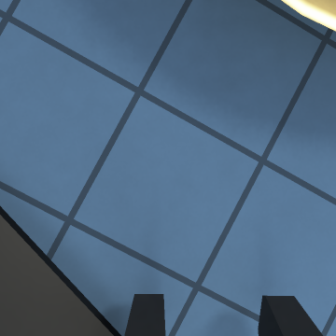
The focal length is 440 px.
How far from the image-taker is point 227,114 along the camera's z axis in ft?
0.349

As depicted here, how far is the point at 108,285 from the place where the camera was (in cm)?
10.2

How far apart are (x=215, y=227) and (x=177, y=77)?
0.120 feet

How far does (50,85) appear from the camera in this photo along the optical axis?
100mm

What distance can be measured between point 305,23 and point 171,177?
50mm

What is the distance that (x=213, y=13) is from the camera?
106 mm

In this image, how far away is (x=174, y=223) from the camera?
0.342 ft

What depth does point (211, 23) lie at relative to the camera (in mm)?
106

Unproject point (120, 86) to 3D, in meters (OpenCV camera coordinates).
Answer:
(-0.011, -0.019, 0.102)

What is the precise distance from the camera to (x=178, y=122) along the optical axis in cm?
10.5

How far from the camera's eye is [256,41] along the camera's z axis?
0.108 metres

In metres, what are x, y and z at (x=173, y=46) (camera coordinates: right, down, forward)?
(0.001, -0.029, 0.104)

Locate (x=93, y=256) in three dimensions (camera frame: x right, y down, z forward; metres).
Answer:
(-0.017, 0.020, 0.101)

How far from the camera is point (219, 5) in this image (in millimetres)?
106

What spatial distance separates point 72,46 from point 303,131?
59 mm
